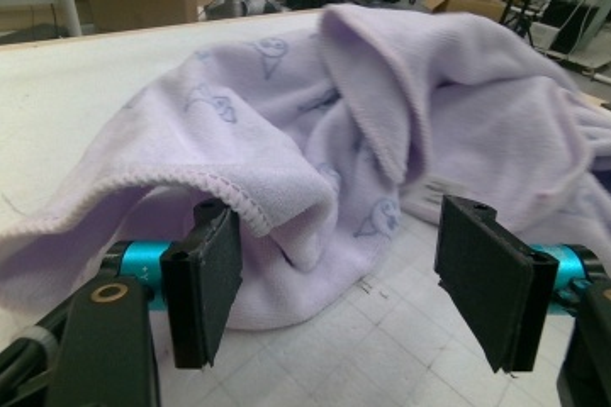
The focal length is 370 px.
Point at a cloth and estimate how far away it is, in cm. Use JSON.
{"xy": [299, 122], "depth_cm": 18.2}
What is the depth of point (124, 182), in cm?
9.2
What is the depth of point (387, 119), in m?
0.174
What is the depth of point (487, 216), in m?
0.087
